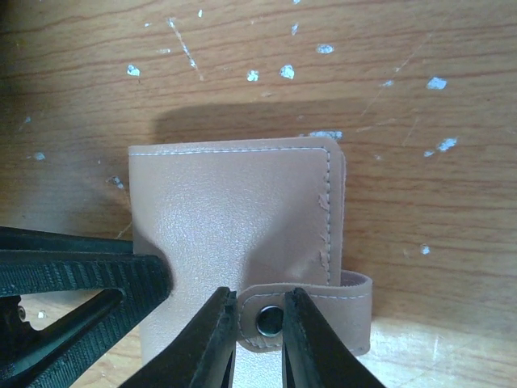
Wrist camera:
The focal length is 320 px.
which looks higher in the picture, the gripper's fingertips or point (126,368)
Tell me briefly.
The gripper's fingertips are higher in the picture.
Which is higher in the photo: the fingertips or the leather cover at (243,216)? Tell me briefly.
The leather cover at (243,216) is higher in the photo.
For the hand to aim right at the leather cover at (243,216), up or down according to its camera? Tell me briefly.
The gripper should go up.
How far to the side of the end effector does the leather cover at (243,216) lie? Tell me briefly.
Best guess: 0.6 centimeters left.
